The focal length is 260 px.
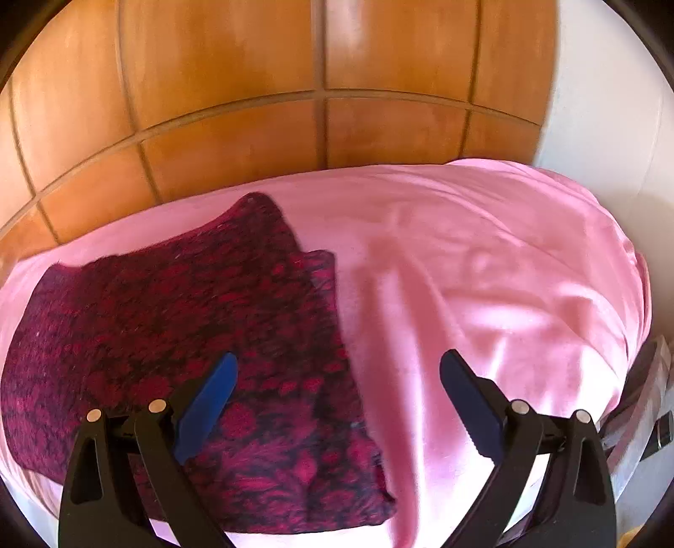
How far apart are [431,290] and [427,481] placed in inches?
7.17

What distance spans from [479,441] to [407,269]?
0.225 meters

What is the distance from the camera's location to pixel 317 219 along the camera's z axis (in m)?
0.351

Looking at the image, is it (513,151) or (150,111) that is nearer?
(150,111)

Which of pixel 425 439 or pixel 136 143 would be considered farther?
pixel 136 143

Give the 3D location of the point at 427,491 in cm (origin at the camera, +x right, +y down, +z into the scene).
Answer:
(6.2, 14.8, 12.7)

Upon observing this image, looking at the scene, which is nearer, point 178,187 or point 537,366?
point 537,366

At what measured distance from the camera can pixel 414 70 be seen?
366 millimetres

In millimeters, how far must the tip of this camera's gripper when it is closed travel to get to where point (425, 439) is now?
106

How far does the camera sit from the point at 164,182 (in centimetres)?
40.8

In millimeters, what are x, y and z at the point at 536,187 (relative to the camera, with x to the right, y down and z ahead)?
(489, -224, 471)

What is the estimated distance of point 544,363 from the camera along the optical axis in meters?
0.187

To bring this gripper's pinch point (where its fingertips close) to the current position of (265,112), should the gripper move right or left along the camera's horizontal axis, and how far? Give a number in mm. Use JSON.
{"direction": "left", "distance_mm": 134}

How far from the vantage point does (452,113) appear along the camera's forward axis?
17.95 inches

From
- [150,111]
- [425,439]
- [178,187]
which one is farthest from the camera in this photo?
[178,187]

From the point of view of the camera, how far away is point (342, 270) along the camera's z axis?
0.277 meters

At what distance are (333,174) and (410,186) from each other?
5.72 inches

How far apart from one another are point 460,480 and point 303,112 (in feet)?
1.808

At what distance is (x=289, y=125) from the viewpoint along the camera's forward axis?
41.8 cm

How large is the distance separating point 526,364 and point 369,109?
48.9 cm

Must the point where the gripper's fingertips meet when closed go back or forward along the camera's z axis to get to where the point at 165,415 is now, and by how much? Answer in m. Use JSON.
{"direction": "back", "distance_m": 0.070}

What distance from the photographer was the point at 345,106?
412 mm

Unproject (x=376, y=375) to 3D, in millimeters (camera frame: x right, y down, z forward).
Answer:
(30, 76, 193)

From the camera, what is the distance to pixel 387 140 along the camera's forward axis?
1.603 feet

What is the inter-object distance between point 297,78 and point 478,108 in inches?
16.74

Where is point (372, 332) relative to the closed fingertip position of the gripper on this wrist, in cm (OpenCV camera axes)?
(2.8, 1.0, 9.2)

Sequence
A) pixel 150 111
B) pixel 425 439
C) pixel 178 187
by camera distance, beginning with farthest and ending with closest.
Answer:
pixel 178 187 > pixel 150 111 > pixel 425 439
